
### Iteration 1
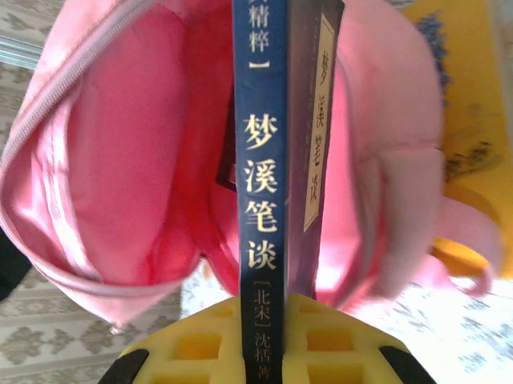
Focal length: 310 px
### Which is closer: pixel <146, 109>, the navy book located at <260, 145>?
the navy book located at <260, 145>


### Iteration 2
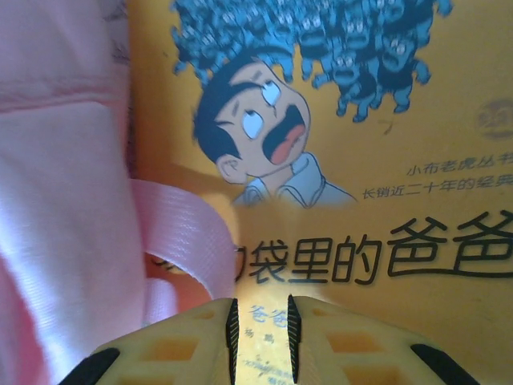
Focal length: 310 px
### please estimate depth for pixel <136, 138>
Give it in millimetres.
129 mm


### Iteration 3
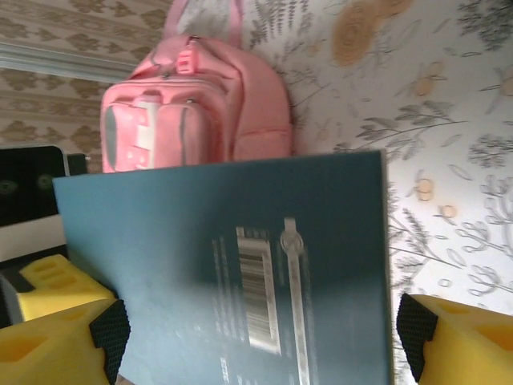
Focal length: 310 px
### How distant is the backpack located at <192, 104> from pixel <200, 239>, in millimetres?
283 mm

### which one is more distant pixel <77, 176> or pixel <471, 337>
pixel <77, 176>

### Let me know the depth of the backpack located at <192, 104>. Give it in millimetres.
345 mm

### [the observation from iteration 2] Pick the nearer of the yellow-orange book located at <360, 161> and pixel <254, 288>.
the yellow-orange book located at <360, 161>


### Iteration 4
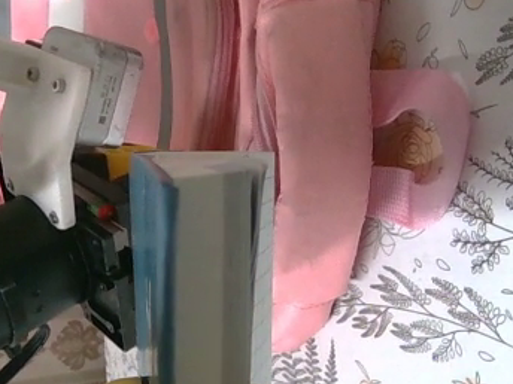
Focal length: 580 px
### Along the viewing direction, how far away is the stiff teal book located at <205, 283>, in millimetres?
60 mm

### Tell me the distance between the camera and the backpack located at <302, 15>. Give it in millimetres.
233 mm


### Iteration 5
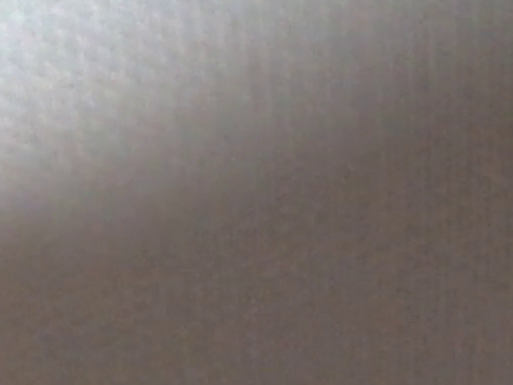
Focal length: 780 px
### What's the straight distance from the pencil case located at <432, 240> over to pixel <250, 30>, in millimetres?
16 mm


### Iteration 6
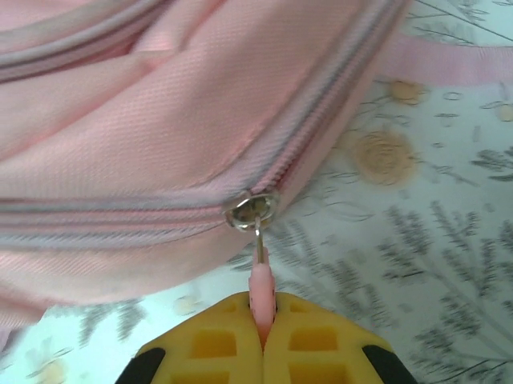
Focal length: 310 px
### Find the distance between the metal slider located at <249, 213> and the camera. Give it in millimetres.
99 mm

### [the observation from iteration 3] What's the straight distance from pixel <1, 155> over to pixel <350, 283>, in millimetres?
183 mm

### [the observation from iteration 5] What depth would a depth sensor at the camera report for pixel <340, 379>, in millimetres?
49 mm

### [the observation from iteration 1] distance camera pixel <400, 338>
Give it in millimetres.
64 mm

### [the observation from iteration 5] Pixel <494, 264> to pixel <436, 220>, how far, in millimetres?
5 mm

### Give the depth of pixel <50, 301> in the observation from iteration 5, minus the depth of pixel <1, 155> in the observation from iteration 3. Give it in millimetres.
-111 mm

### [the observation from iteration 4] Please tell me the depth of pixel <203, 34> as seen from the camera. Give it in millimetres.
280 mm

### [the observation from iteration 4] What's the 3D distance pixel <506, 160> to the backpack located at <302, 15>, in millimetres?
92 mm

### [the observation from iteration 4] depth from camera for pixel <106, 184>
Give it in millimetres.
243 mm

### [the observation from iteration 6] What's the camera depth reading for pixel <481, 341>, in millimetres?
130 mm

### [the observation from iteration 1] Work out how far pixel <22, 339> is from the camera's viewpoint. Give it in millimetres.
602 mm

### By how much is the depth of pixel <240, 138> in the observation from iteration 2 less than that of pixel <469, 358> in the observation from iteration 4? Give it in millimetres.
123 mm

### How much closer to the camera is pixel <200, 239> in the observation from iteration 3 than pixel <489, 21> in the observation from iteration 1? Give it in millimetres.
113 mm

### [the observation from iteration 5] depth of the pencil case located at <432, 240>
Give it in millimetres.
45 mm

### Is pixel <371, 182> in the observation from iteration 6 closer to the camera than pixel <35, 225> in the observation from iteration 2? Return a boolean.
false

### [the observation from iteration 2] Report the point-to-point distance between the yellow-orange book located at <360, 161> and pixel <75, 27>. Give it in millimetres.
91 mm

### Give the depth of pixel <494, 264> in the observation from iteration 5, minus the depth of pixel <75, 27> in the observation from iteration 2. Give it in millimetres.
-45 mm

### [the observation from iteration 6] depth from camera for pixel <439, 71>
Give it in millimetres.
158 mm

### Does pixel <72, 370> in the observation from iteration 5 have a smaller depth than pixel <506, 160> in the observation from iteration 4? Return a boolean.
true

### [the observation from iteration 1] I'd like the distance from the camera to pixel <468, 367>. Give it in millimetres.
198 mm

